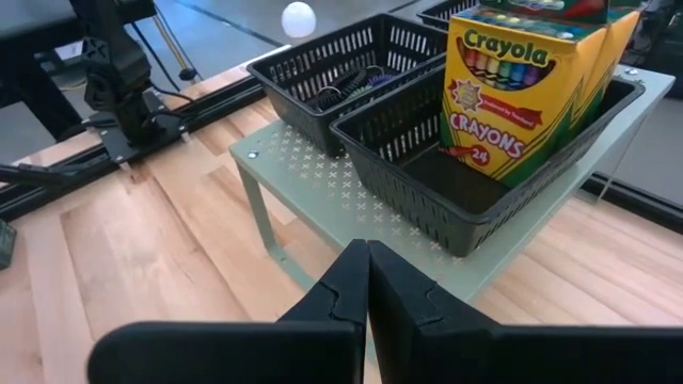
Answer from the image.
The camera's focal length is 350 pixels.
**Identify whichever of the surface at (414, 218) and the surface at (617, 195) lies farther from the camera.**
the surface at (617, 195)

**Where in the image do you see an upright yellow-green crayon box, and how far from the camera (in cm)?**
(525, 79), 18.1 centimetres

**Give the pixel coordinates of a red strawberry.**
not in view

